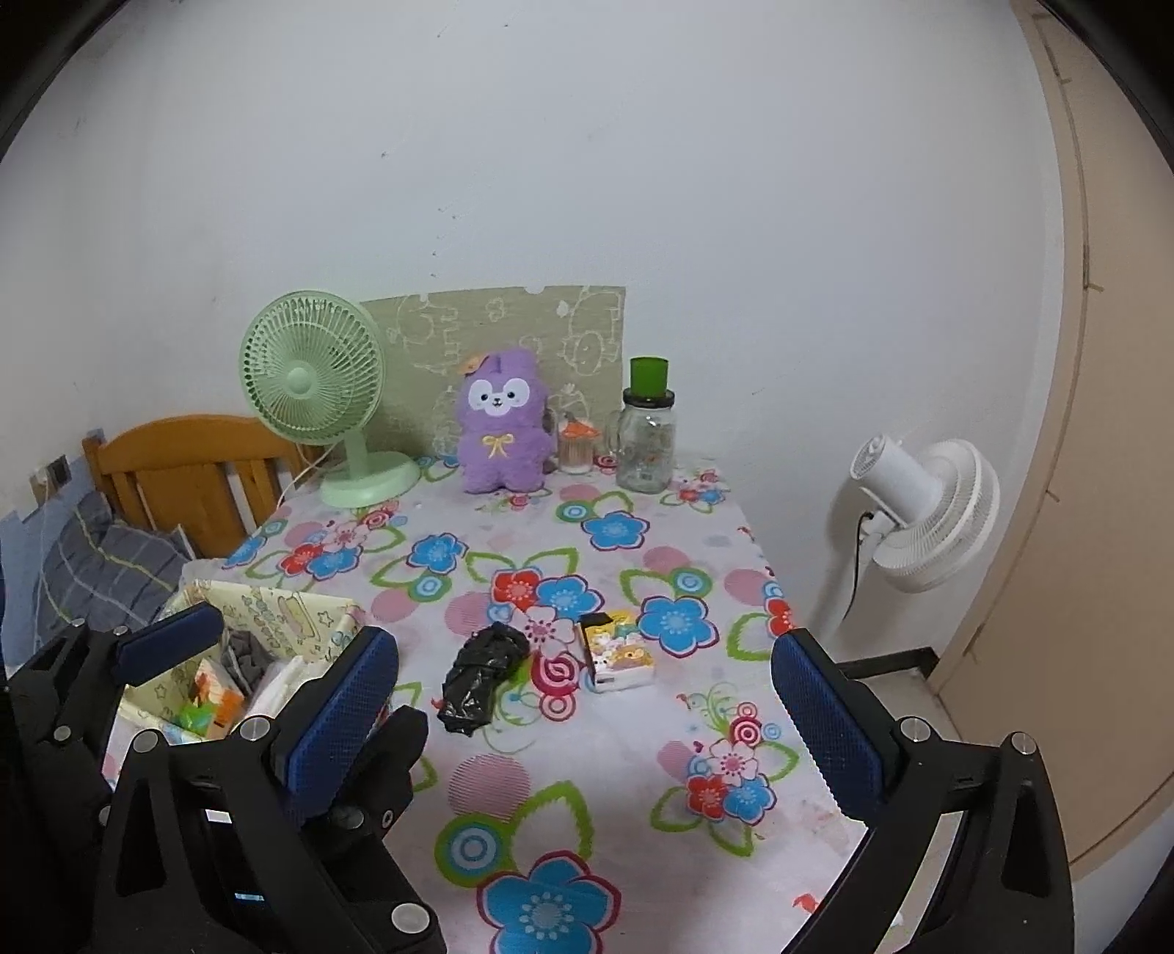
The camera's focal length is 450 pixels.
Cutting a strip off one side of this photo to lose the green desk fan at [312, 356] but keep the purple plush toy, which side should I cut, right or left?
left
If this photo were rotated a full 360 degrees, would the green desk fan at [312, 356] end up to the left or right of the yellow cartoon-animal tissue pack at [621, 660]?
left
Which is less likely to get stuck when fed through a small hole, the purple plush toy or the yellow cartoon-animal tissue pack?
the yellow cartoon-animal tissue pack
Reading this photo right to left, which comes first, the yellow cartoon-animal tissue pack or the white fan at [939, 498]?
the white fan
If the yellow cartoon-animal tissue pack and the purple plush toy were moved into a crowded drawer, which would need the smaller clear patch, the yellow cartoon-animal tissue pack or the purple plush toy?
the yellow cartoon-animal tissue pack
If the camera photo were rotated 180 degrees, which side of the white fan at [939, 498] would the purple plush toy appear on: left or right?
right
